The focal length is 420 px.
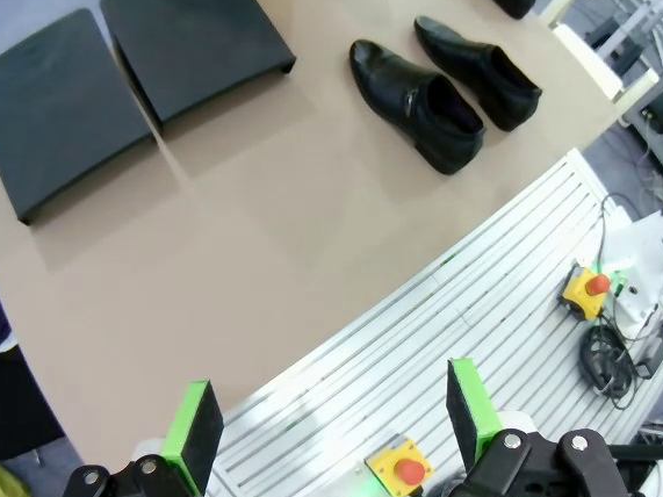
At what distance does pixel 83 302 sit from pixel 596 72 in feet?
5.003

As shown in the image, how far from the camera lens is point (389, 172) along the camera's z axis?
0.609 m

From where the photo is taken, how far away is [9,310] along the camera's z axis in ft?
1.473

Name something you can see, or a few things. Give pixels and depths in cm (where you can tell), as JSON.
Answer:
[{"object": "white ribbed base plate", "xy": [439, 360]}, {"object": "stand", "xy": [63, 109], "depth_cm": 45.6}]

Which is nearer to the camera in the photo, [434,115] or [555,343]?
[434,115]

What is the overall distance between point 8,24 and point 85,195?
1880mm

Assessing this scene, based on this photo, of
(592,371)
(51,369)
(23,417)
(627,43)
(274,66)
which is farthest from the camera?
(627,43)

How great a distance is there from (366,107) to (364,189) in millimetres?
145

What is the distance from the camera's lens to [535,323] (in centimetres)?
73.4

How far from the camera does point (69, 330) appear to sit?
46.1 centimetres

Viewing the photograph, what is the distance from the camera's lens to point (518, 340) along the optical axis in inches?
28.29

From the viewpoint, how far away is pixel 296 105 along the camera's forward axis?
61.4cm

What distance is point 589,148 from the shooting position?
191.8 centimetres

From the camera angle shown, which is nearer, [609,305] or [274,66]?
[274,66]

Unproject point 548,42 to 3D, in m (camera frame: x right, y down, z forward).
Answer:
(0.497, -0.474, 0.797)

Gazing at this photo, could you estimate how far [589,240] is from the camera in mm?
812

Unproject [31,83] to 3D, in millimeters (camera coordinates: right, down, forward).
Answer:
(-408, -231, 443)

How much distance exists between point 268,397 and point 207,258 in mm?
246
